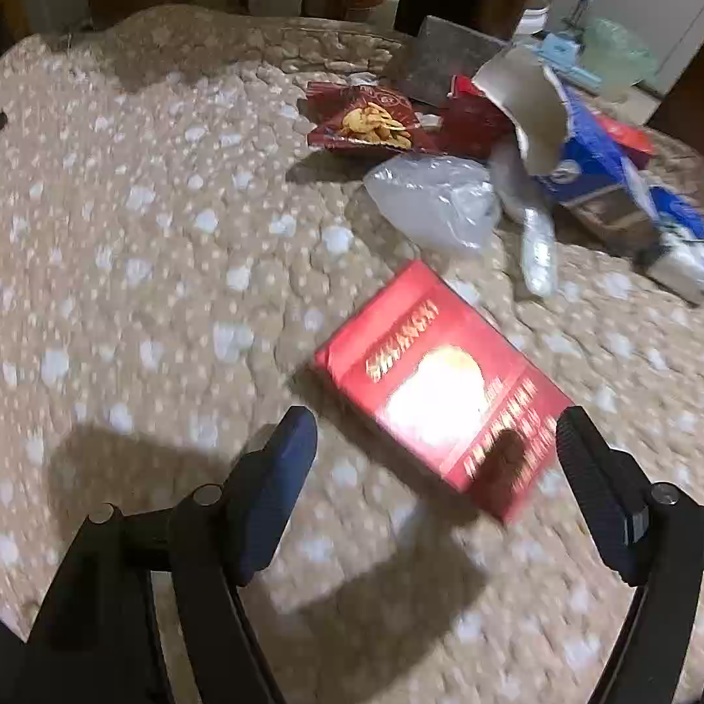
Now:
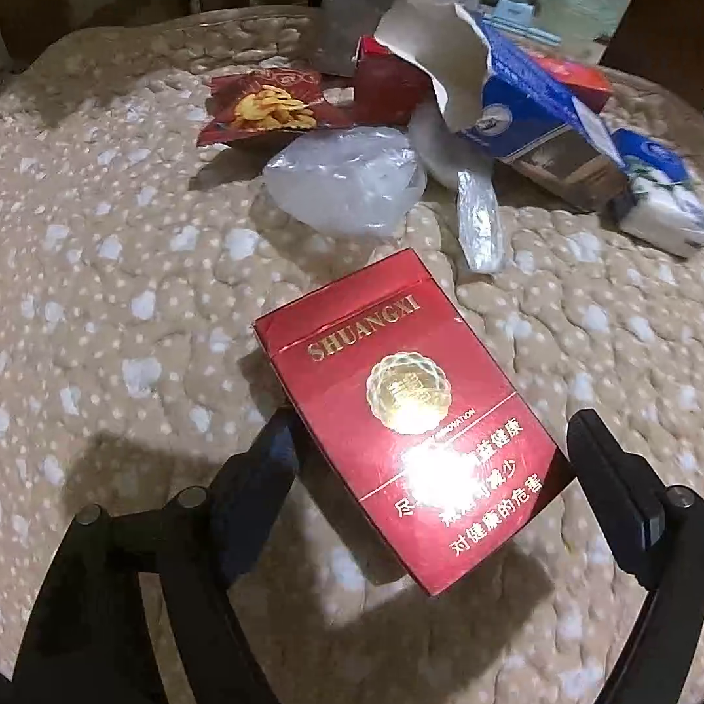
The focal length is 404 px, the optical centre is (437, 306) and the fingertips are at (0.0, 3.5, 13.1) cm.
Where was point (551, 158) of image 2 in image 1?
[601, 208]
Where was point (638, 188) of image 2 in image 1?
[665, 242]
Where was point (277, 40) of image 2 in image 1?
[370, 57]
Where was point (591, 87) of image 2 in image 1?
[637, 148]
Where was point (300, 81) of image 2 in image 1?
[398, 104]
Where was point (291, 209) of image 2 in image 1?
[389, 217]
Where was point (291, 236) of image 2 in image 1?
[383, 239]
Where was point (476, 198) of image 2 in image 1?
[538, 233]
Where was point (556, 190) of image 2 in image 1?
[600, 234]
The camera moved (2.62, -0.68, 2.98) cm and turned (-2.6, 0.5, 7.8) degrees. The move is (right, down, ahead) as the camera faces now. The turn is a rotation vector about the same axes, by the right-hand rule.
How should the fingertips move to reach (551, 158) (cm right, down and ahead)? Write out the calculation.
Same point in image 1: (601, 208)
Lens distortion: too large to triangulate
Estimated depth ≈ 15.8 cm
Right of the camera ≈ 4.8 cm
Down from the camera ≈ -6.3 cm
From the fingertips = (right, down, depth) - fingertips = (4.8, -6.3, 15.8) - (0.0, 3.5, 13.1) = (4.8, -9.8, 2.7) cm
Would the fingertips close on that exact spot? no
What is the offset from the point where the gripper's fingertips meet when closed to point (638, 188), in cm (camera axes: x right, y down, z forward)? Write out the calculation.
Same point in image 1: (665, 242)
Lens distortion: too large to triangulate
Estimated depth ≈ 17.4 cm
Right of the camera ≈ 9.8 cm
Down from the camera ≈ -5.7 cm
From the fingertips = (right, down, depth) - fingertips = (9.8, -5.7, 17.4) - (0.0, 3.5, 13.1) = (9.8, -9.2, 4.3) cm
Would the fingertips close on that exact spot? no
